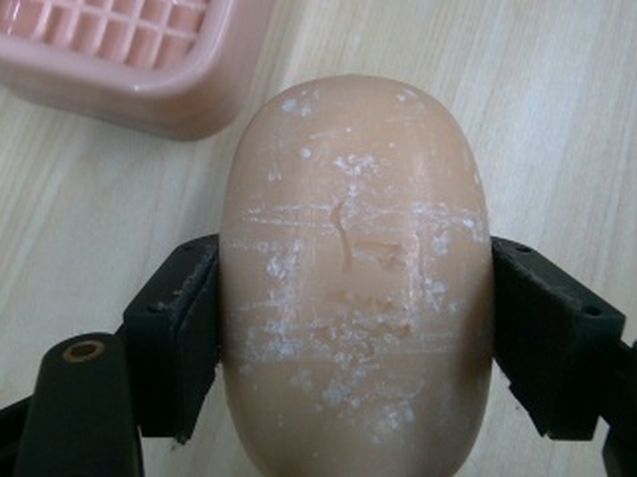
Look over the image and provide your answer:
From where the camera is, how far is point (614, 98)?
0.491 feet

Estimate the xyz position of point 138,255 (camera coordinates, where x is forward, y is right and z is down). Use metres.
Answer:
(0.139, -0.059, 0.005)

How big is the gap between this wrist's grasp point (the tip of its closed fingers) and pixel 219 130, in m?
0.07

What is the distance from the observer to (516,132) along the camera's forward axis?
0.15 m

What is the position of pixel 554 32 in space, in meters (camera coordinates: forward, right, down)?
(0.151, 0.082, -0.072)

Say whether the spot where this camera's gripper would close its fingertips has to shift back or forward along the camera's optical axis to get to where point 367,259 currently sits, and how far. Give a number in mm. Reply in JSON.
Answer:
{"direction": "back", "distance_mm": 40}

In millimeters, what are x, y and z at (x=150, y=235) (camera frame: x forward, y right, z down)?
(140, -55, -1)

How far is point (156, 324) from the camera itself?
64mm

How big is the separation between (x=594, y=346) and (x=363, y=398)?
37 millimetres

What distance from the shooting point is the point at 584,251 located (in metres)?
0.14

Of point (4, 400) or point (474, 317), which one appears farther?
point (4, 400)

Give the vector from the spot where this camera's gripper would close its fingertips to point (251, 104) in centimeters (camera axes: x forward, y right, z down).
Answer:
(3.1, -3.0, -5.2)

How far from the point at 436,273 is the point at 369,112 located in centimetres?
3.2

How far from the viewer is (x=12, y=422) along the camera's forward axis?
2.41 inches

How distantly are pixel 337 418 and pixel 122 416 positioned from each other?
3.4 centimetres

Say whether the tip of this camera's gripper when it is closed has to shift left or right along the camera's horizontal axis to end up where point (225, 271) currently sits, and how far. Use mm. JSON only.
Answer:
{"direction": "left", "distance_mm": 26}

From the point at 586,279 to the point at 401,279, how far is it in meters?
0.10

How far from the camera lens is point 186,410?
0.07 m

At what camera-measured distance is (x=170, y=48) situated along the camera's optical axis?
0.380ft

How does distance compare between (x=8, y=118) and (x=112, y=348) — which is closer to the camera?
(x=112, y=348)

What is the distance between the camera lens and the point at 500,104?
0.486ft

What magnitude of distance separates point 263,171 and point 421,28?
0.334 ft

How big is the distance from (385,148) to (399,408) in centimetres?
4.5

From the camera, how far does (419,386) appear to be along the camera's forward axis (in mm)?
73
